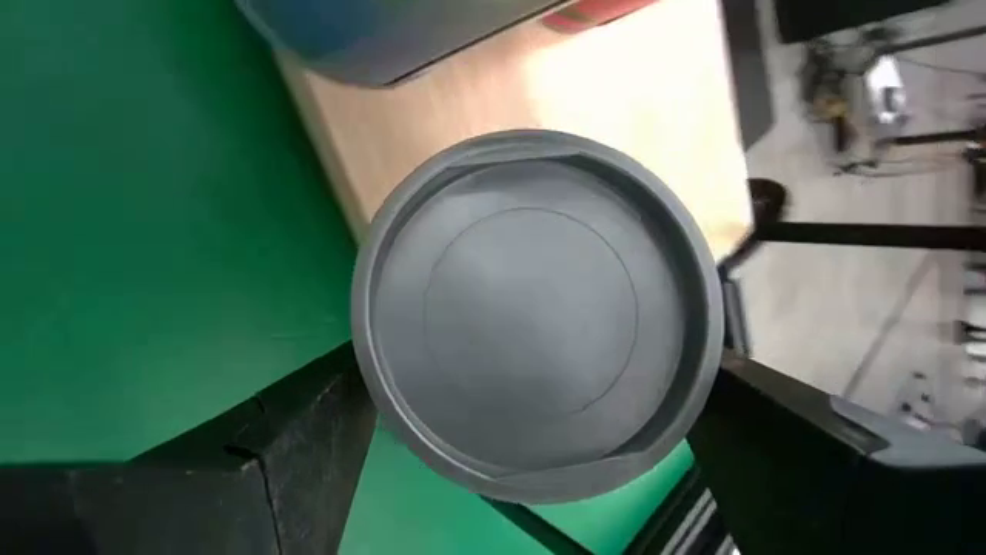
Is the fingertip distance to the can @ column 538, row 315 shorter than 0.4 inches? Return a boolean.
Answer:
false
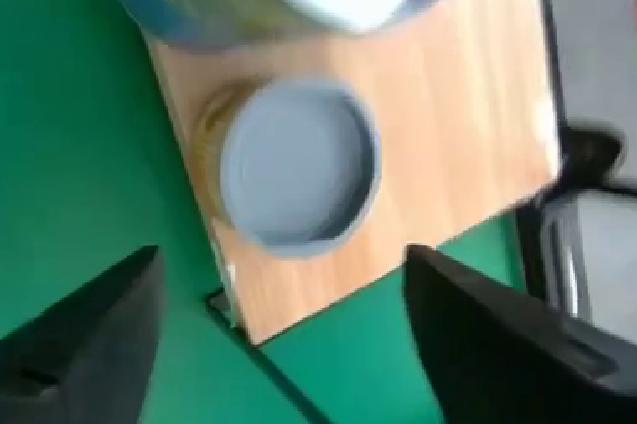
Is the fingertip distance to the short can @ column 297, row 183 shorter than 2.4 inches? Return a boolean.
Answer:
false
